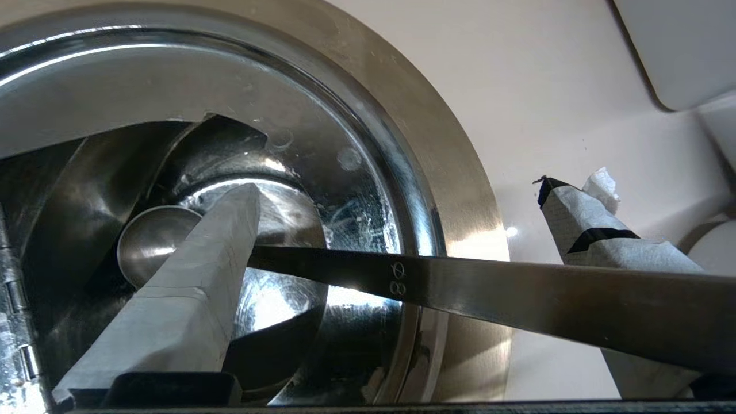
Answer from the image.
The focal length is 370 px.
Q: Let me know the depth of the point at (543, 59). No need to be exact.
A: roughly 8 in
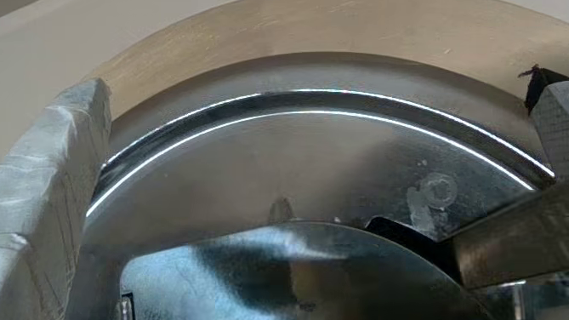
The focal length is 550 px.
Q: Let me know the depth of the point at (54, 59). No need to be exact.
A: roughly 8 in
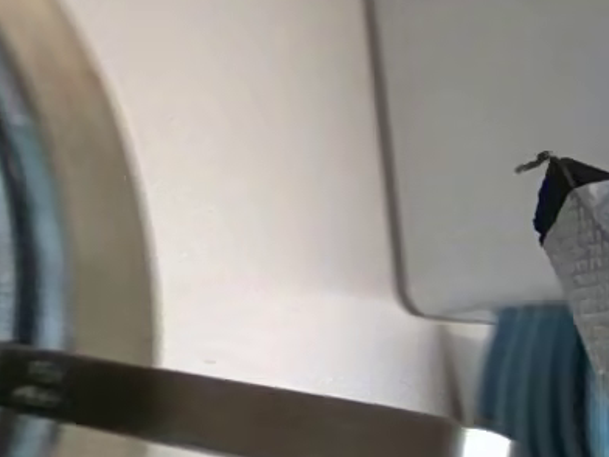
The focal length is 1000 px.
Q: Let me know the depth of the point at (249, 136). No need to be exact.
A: roughly 13 in
